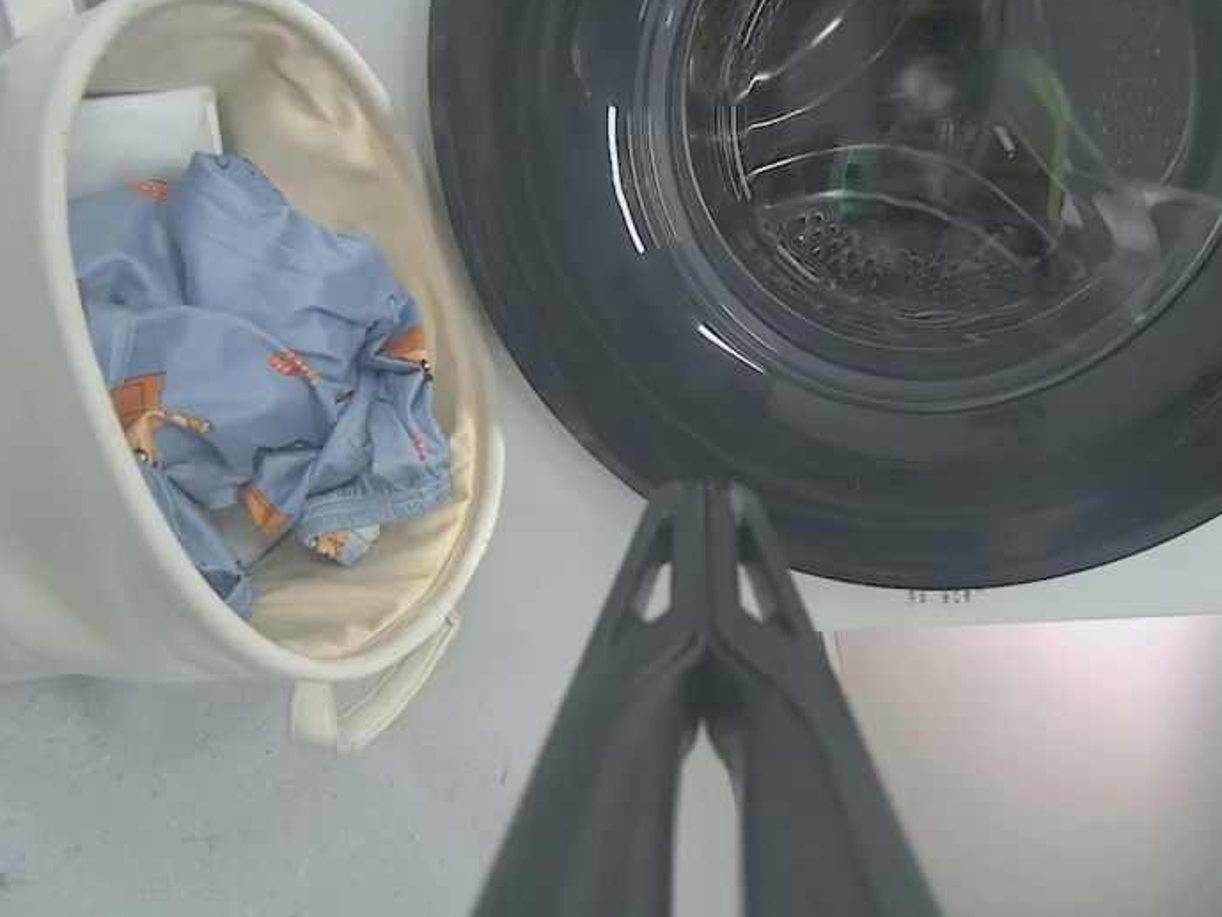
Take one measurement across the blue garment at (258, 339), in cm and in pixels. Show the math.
Physical size ≈ 20.5 cm
Endpoints: (192, 161), (342, 563)
Size in pixels = √((342 − 192)² + (563 − 161)²) = 429 px
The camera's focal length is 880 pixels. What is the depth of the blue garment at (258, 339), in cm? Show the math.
Distance from the camera = focal length × physical size / size in pixels = 880 × 20.5 / 429 = 42.1 cm
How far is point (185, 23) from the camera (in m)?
0.375
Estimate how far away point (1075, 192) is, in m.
0.447
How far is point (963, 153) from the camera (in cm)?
46.5
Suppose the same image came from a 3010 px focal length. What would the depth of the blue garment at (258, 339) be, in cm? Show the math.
Distance from the camera = focal length × physical size / size in pixels = 3010 × 20.5 / 429 = 143.8 cm
